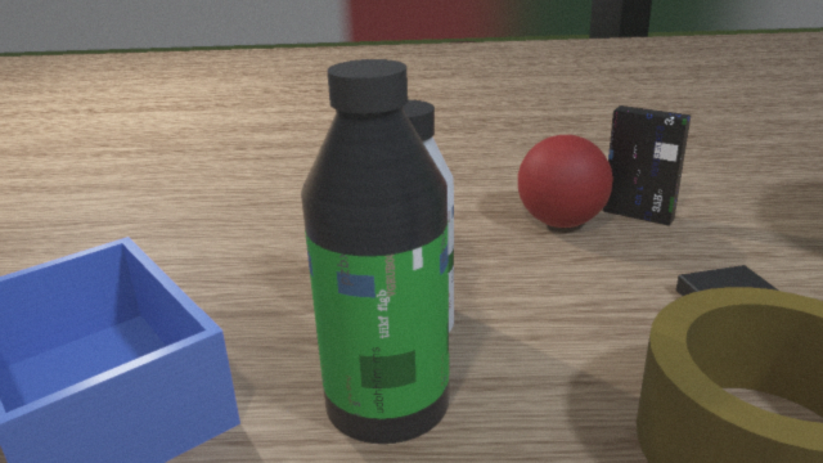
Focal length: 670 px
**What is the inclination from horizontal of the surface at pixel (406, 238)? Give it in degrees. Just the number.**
90

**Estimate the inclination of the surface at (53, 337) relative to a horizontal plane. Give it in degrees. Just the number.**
90

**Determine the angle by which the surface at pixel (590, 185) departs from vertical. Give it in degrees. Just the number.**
15

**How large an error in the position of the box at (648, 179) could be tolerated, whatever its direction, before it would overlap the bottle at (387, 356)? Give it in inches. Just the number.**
8.8

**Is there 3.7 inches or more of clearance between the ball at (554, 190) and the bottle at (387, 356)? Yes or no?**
yes

